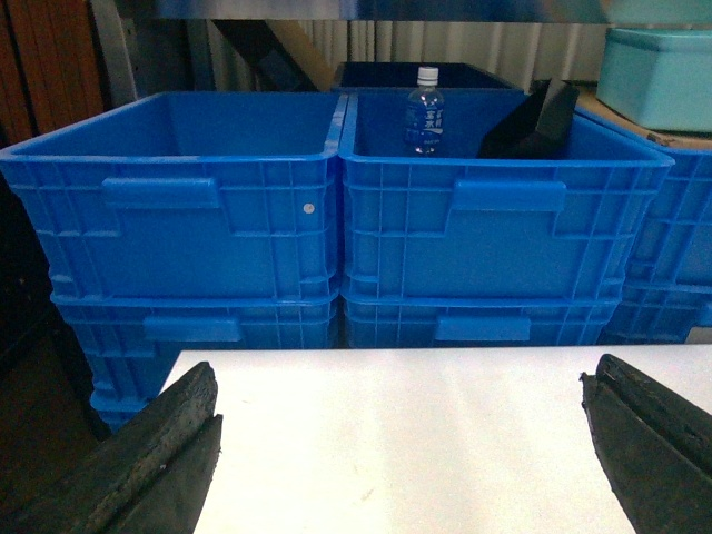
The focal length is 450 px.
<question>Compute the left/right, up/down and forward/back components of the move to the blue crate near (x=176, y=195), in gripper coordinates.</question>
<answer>left by 17.5 centimeters / down by 7.2 centimeters / forward by 30.9 centimeters</answer>
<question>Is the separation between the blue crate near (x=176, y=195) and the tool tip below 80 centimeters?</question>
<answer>yes</answer>
